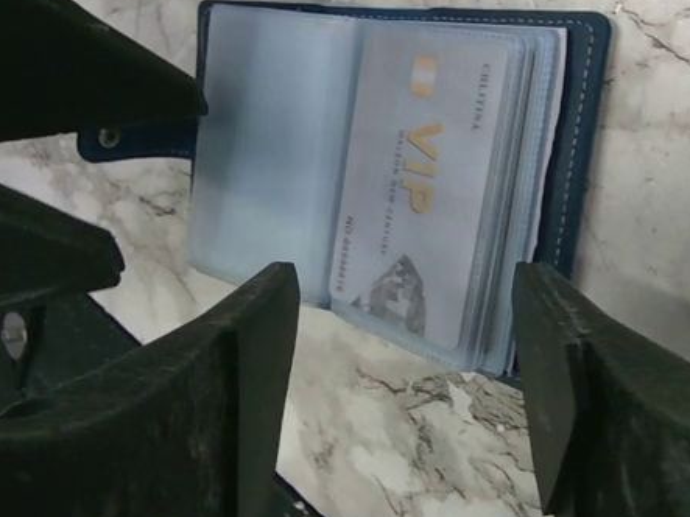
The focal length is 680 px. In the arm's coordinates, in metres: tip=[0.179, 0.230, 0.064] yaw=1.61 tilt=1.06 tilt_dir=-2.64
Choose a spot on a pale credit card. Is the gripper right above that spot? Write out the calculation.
Pale credit card: at (425, 117)
Spot straight below the gripper: (505, 262)
Gap right in the image ~ -0.025 m
Gap up in the image ~ 0.041 m
Image right, in the arm's axes = (cos(yaw), sin(yaw)) = (cos(1.61), sin(1.61)) = (-0.039, 0.999)
Image up, in the arm's axes = (-sin(yaw), cos(yaw)) = (-0.999, -0.039)
Move = gap right * image right + gap up * image up = -0.025 * (-0.039, 0.999) + 0.041 * (-0.999, -0.039) = (-0.040, -0.027) m
Goal = tip + move = (0.179, 0.230) + (-0.040, -0.027) = (0.139, 0.203) m
Distance to move = sqrt((-0.040)**2 + (-0.027)**2) = 0.048 m
Lined up (within 0.02 m)? 0.048 >= 0.02, so no
